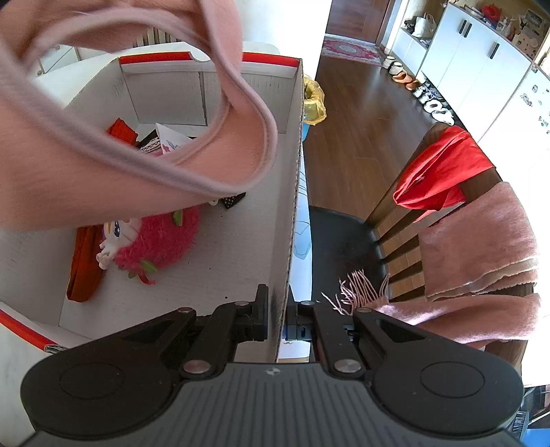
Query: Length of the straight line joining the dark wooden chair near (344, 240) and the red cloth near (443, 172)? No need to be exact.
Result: 11 inches.
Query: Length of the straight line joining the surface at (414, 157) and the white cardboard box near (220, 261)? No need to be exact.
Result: 16 inches.
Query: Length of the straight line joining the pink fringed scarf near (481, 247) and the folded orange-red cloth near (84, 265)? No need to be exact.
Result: 18 inches.
